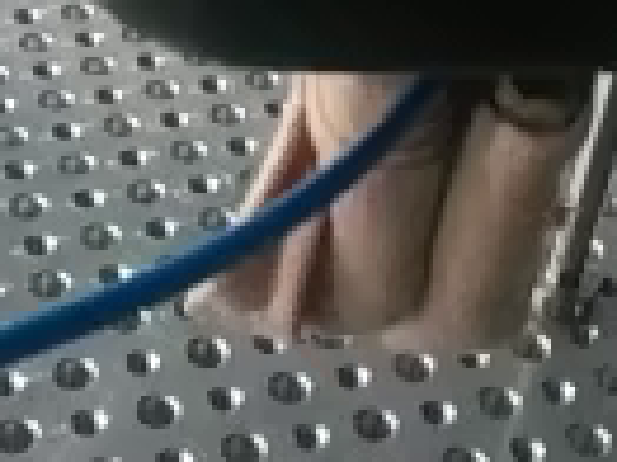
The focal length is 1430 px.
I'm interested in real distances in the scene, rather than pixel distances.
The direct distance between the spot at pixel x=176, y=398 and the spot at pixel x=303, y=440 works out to 0.03 meters.
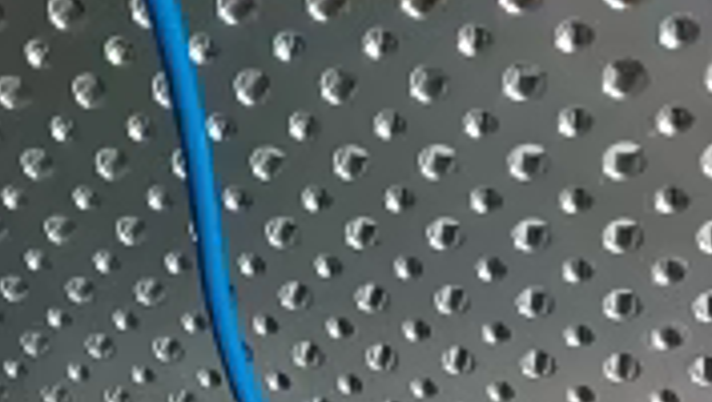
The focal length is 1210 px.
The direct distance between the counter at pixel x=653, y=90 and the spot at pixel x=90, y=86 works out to 0.13 meters.
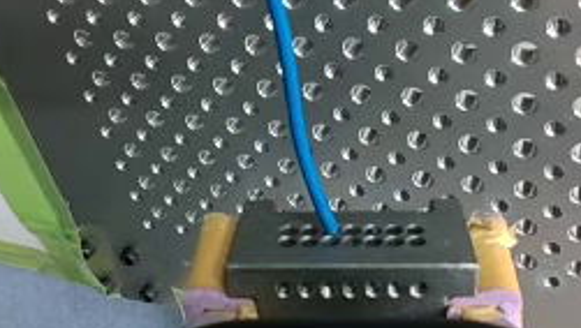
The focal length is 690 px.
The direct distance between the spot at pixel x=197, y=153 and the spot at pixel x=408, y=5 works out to 0.13 meters.
